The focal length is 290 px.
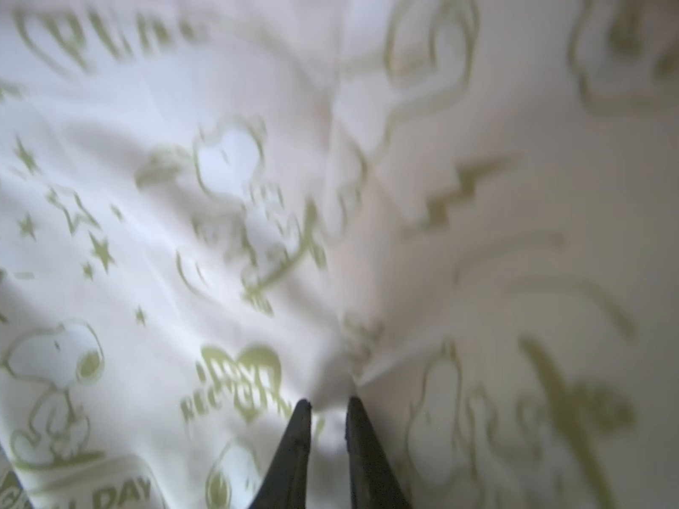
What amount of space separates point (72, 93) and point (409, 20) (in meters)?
0.105

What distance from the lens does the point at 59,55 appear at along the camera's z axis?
0.086 meters

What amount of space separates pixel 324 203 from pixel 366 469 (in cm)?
6.1

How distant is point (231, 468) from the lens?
98 millimetres

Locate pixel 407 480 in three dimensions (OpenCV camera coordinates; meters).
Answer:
(0.018, 0.057, 0.078)

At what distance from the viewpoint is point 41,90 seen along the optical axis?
0.090 meters

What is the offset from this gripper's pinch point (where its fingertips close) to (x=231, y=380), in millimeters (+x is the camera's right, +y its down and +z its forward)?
(-33, -10, 0)

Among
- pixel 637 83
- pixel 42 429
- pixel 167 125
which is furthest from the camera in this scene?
pixel 42 429

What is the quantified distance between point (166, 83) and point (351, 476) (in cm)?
11.5

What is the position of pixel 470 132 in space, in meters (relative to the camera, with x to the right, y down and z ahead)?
(0.031, -0.027, 0.070)

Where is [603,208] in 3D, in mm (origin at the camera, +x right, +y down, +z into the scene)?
(58, -10, 66)

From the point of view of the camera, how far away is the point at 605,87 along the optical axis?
0.064 m

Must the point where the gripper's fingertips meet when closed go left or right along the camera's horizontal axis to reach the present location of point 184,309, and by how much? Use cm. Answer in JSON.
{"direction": "left", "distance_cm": 5.0}

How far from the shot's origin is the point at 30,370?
11.3 cm

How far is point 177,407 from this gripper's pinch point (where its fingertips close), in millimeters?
57

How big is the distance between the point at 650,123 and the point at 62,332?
0.196m

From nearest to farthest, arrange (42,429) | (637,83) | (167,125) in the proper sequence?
(637,83) → (167,125) → (42,429)

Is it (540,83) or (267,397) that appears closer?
(540,83)

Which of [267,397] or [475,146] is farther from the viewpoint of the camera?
[267,397]

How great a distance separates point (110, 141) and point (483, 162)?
0.360ft

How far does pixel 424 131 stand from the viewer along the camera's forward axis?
0.234 ft

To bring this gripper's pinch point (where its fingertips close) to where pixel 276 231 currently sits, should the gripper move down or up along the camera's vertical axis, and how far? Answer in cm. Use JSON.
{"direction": "up", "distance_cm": 5.7}

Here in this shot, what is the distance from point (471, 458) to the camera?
7.4cm

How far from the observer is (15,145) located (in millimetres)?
98

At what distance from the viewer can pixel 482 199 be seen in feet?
0.232

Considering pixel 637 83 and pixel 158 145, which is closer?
pixel 637 83

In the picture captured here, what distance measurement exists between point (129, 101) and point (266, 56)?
0.048 meters
